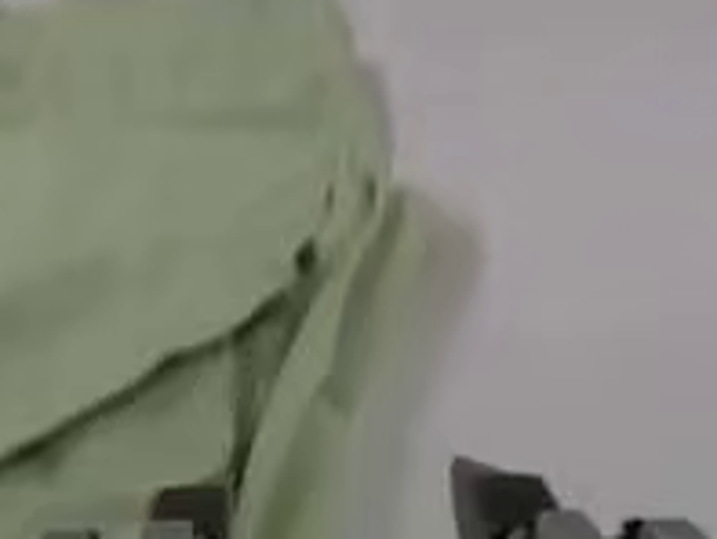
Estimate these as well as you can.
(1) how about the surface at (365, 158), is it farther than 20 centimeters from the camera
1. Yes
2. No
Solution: 1
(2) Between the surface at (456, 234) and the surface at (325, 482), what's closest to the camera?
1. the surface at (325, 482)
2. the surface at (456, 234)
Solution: 1
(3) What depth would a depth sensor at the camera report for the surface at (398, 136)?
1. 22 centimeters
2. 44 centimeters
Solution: 2
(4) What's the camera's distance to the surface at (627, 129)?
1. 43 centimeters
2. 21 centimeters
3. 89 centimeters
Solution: 1
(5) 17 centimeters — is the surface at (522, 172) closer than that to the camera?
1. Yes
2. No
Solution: 2
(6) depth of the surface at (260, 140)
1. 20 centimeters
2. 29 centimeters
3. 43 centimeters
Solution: 3
